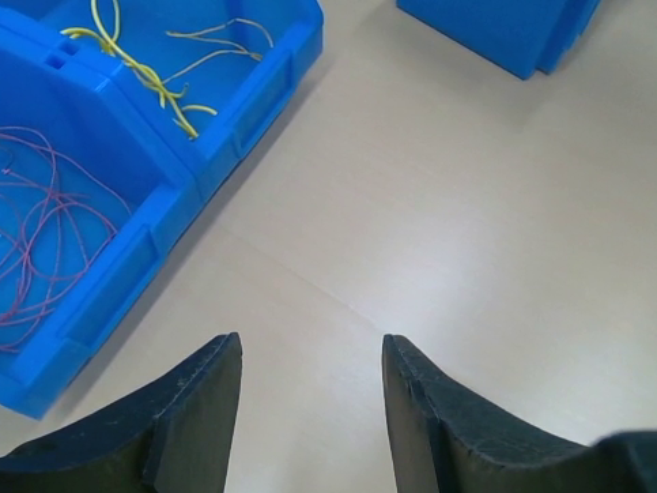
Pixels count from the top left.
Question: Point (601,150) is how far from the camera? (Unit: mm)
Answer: ~391 mm

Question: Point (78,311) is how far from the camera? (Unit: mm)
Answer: ~270 mm

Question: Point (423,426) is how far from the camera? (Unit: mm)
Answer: ~83 mm

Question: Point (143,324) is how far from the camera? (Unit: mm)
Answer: ~322 mm

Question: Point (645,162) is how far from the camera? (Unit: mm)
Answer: ~387 mm

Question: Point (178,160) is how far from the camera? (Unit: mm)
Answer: ~299 mm

